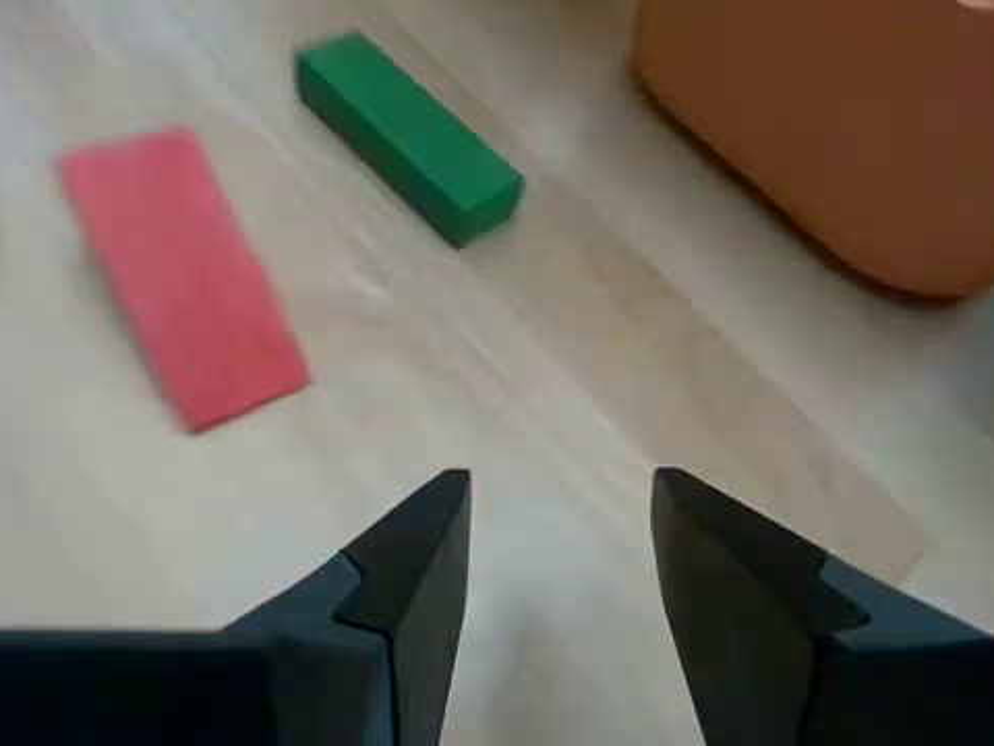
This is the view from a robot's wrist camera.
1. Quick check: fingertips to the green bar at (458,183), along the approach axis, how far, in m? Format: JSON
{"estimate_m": 0.090}
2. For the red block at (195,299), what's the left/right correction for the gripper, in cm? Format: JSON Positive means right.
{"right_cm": -7.5}
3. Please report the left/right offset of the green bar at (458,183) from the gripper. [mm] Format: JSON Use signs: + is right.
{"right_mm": -21}
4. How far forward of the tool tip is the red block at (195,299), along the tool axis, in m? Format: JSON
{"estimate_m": 0.042}
